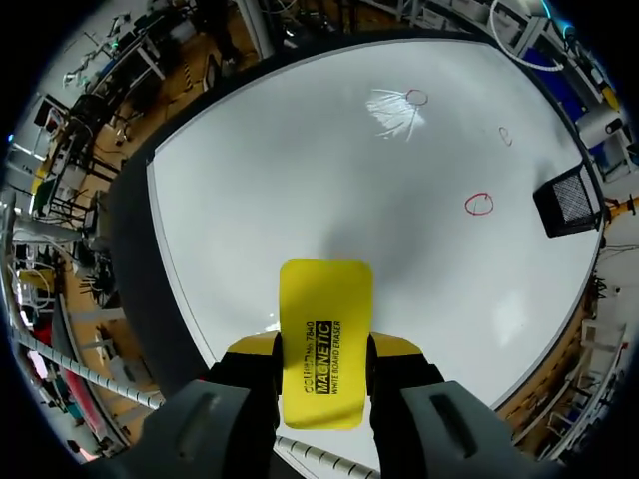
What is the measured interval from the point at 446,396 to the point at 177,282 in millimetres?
263

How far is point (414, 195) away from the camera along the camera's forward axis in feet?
0.633

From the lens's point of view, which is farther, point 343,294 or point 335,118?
point 335,118

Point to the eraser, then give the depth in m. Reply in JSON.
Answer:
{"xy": [321, 339], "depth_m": 0.093}

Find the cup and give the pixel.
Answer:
(571, 199)

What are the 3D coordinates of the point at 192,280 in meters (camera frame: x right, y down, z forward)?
(-0.148, 0.041, 0.200)

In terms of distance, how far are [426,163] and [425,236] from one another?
81mm

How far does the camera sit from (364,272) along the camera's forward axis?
3.99 inches

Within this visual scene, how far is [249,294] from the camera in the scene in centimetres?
19.3

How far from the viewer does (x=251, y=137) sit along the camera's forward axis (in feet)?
0.711

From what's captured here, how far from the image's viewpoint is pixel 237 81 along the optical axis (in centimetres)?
23.8

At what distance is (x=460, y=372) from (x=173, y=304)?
13.51 inches

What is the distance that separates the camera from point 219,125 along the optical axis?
0.225 m

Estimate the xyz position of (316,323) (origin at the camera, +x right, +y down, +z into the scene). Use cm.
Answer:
(-0.4, 3.7, 9.4)

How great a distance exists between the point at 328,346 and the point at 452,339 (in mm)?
159

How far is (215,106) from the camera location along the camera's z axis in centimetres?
23.2

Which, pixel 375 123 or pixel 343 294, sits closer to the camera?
pixel 343 294

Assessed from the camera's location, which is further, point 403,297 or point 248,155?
point 248,155

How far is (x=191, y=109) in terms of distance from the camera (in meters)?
0.239
